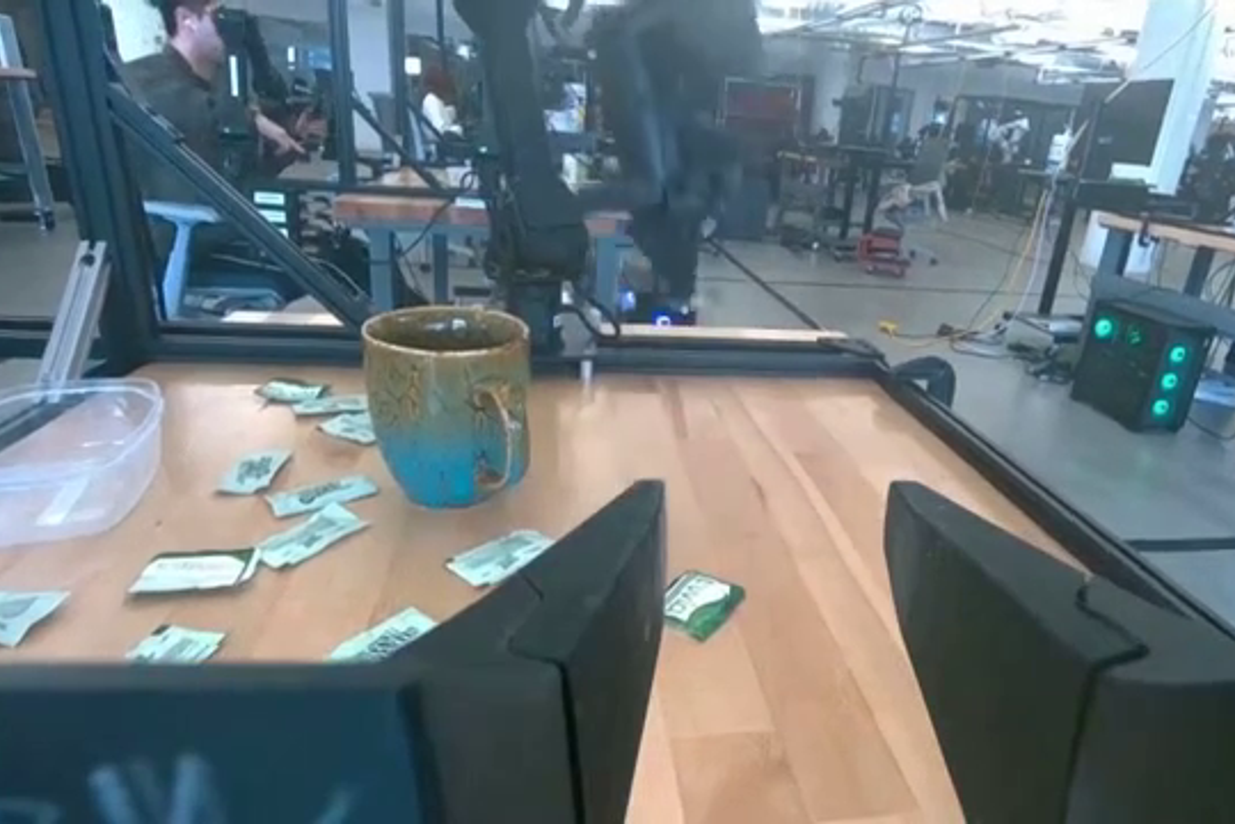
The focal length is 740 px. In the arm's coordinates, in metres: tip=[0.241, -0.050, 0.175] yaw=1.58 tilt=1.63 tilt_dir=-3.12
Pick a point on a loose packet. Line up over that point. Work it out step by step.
Loose packet: at (705, 600)
Where the gripper would land: below the image
Gap right in the image ~ 0.003 m
Gap up in the image ~ 0.259 m
Image right, in the arm's axes = (cos(yaw), sin(yaw)) = (cos(1.58), sin(1.58)) = (-0.009, 1.000)
Image up, in the arm's axes = (-sin(yaw), cos(yaw)) = (-1.000, -0.009)
Move = gap right * image right + gap up * image up = 0.003 * (-0.009, 1.000) + 0.259 * (-1.000, -0.009) = (-0.259, 0.001) m
Target = tip + move = (0.241, -0.050) + (-0.259, 0.001) = (-0.018, -0.049) m
Length of the move = sqrt((-0.259)**2 + 0.001**2) = 0.259 m
Lined up before moving (within 0.02 m)? 0.259 >= 0.02, so no
